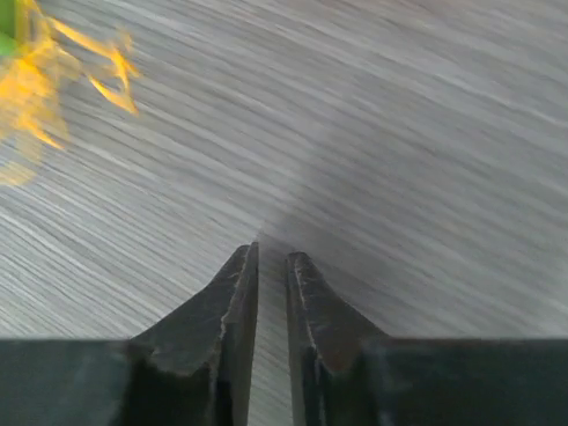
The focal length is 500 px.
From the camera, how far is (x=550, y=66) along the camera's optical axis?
5.59 inches

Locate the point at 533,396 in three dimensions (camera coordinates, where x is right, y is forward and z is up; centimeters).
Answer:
(1.6, 3.3, -1.2)

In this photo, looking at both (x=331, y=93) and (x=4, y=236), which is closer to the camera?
(x=331, y=93)

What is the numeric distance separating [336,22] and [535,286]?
3.87 inches

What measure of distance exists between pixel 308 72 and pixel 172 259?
0.07m

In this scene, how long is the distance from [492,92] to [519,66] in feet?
0.04

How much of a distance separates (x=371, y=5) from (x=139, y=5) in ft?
0.27

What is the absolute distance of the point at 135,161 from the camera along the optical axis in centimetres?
16.9

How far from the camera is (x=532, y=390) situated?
0.03 metres

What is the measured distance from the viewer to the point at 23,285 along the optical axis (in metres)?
0.18

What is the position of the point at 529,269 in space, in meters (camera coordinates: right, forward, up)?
(0.068, 0.140, -0.016)

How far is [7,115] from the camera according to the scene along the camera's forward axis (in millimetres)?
183

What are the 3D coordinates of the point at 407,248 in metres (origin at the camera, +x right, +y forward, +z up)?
(0.036, 0.147, -0.010)

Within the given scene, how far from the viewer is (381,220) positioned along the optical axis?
15.0 centimetres

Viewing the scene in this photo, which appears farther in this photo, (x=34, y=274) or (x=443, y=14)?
(x=34, y=274)

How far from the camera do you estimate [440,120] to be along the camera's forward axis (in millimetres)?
148

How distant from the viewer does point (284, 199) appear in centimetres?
15.7

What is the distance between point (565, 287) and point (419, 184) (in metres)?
0.05

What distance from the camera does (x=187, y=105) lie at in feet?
0.55

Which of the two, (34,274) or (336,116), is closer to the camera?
(336,116)
